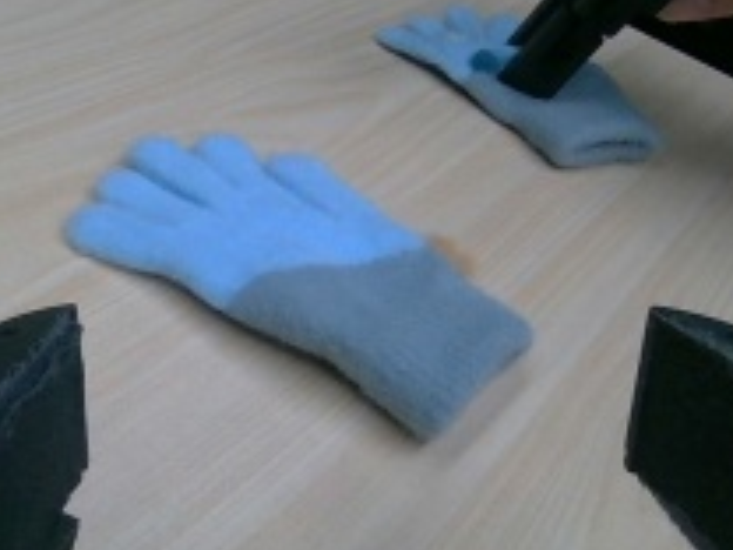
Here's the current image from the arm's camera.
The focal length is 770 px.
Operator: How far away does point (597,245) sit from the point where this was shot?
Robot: approximately 288 mm
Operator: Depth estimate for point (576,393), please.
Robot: approximately 227 mm
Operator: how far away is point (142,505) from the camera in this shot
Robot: approximately 162 mm
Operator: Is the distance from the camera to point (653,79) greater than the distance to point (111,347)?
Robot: yes
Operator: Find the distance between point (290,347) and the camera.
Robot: approximately 209 mm
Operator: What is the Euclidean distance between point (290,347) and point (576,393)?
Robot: approximately 84 mm
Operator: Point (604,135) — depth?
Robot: approximately 326 mm
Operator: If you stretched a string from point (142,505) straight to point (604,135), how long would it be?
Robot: approximately 244 mm
